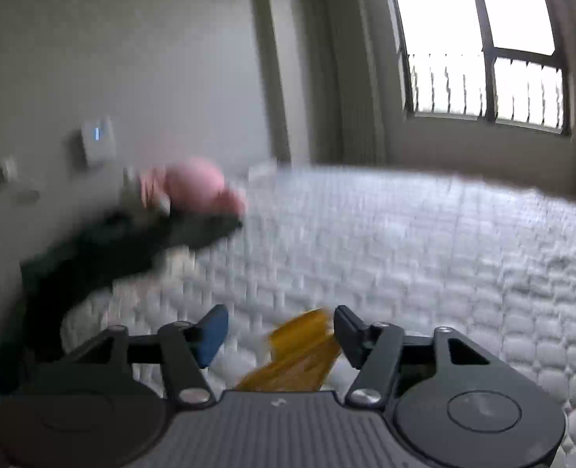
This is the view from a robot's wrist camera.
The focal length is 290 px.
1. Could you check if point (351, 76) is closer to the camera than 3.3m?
yes
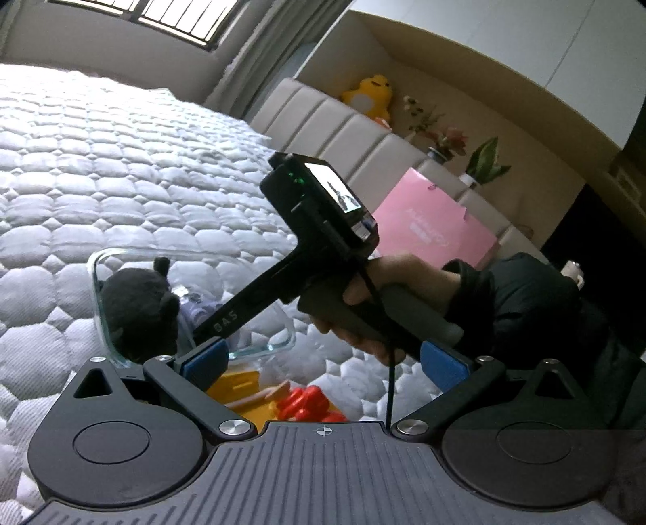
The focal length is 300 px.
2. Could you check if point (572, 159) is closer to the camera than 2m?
yes
